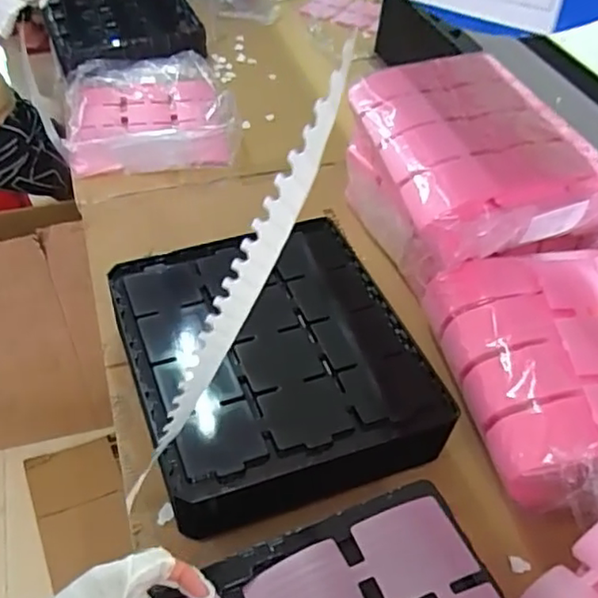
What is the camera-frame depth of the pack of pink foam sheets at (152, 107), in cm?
129.3
